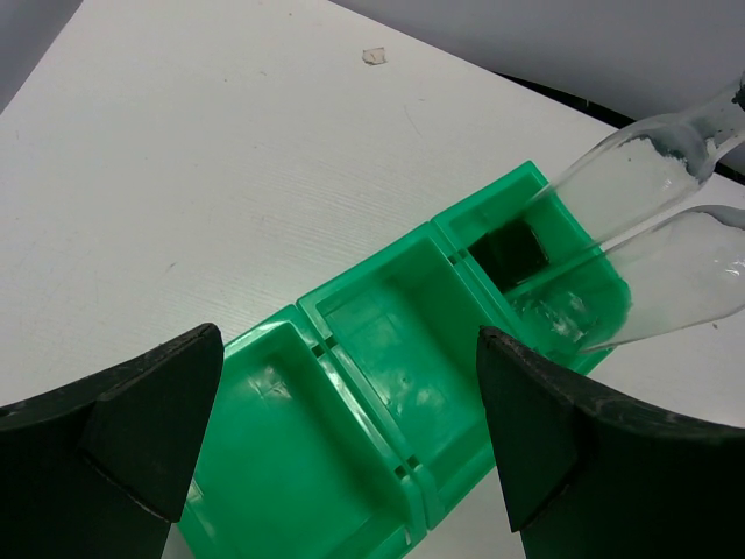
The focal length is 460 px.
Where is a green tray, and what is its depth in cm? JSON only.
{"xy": [347, 436], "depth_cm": 30.5}
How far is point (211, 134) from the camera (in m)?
0.40
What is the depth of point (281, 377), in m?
0.35
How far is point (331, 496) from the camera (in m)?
0.33
